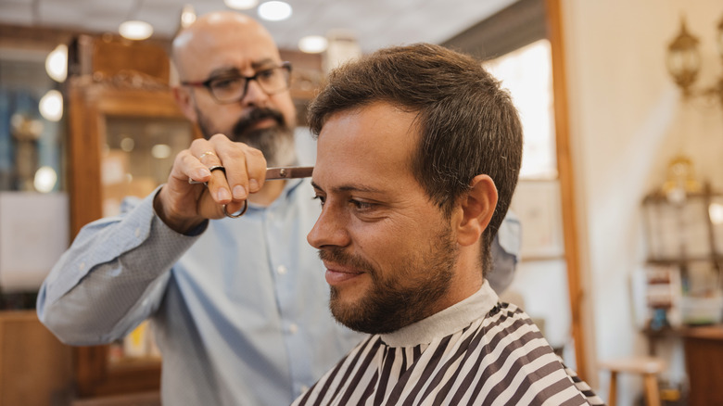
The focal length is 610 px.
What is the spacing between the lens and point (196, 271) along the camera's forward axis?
57.6 inches

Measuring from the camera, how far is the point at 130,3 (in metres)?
4.66

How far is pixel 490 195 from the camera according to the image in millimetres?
1028

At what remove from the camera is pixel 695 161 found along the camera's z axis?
4.64 metres

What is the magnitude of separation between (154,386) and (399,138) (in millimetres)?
2567

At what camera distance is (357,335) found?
1.47m

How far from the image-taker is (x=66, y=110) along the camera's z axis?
10.3 feet

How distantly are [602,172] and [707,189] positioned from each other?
0.86m

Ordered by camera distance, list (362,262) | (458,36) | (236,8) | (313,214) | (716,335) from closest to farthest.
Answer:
(362,262)
(313,214)
(716,335)
(236,8)
(458,36)

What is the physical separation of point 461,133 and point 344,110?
0.20 metres

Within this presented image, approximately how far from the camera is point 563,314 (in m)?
4.05

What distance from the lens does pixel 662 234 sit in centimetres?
438

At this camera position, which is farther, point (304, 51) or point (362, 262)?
point (304, 51)

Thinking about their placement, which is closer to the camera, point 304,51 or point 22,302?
point 22,302

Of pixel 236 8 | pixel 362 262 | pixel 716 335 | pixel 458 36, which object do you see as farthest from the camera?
pixel 458 36

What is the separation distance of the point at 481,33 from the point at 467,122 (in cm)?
451

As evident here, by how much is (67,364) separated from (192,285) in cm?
190

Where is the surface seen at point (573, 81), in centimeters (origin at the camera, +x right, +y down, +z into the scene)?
(144, -83, 413)

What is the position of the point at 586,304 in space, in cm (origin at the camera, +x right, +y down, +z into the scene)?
(149, 67, 404)

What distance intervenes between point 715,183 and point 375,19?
117 inches

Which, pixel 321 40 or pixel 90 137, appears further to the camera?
pixel 321 40

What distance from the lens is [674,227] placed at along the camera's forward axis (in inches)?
172

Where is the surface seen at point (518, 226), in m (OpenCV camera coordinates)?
(0.37, 0.06, 1.44)
